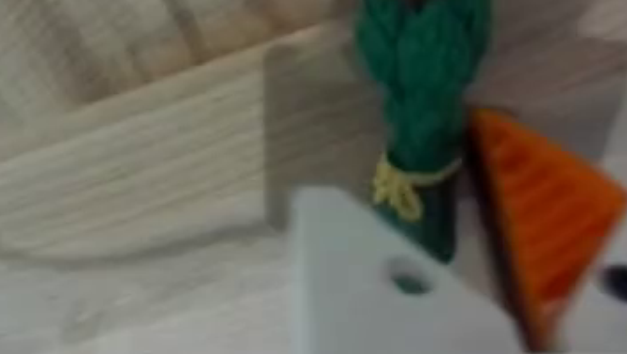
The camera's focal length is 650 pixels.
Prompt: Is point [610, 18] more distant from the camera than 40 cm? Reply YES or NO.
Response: NO

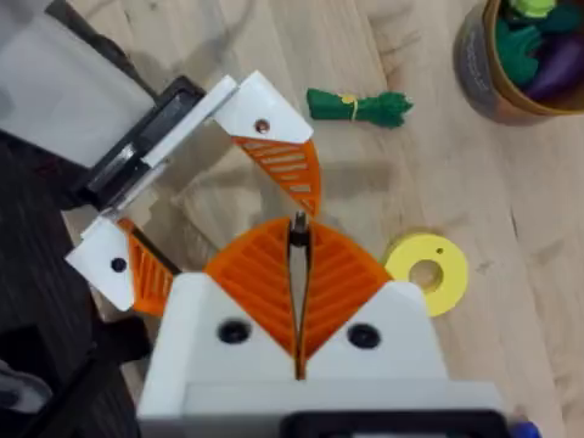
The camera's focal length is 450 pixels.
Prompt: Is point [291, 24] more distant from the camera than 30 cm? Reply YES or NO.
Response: YES

